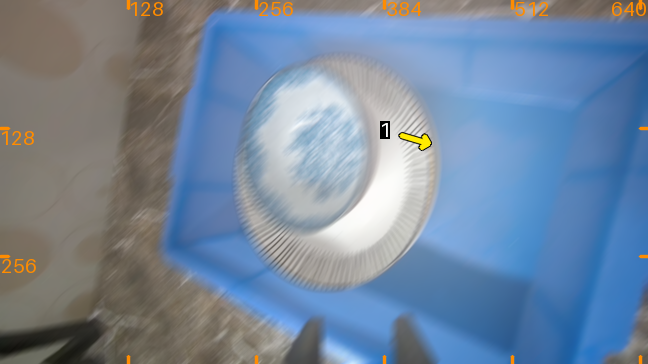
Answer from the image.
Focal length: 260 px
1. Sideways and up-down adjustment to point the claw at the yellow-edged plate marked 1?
Right: 5.9 centimetres and up: 2.0 centimetres
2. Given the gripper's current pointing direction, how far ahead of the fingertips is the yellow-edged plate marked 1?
13.9 centimetres
